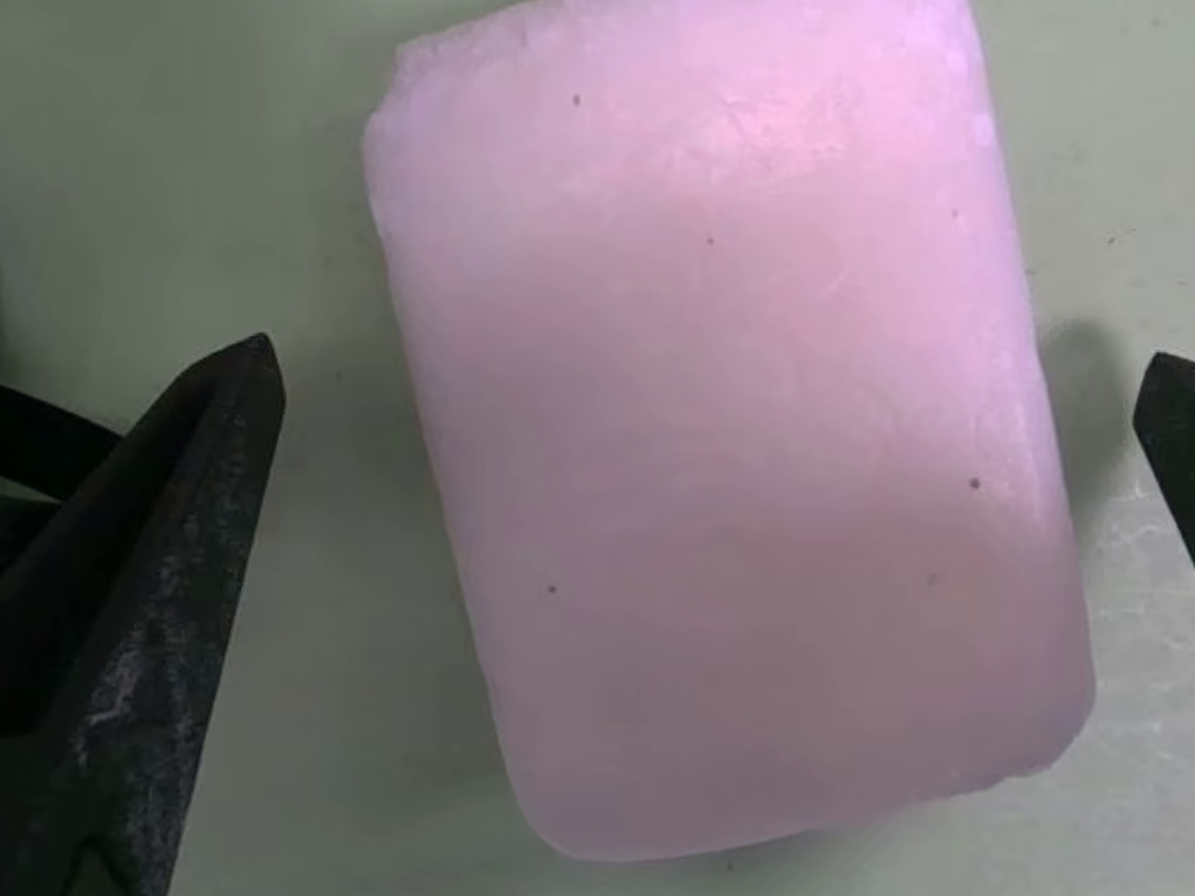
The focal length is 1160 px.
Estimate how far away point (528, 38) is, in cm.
10.6
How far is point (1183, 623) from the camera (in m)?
0.136
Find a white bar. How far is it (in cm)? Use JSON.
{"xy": [720, 388], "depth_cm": 10.7}
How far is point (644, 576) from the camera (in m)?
0.109
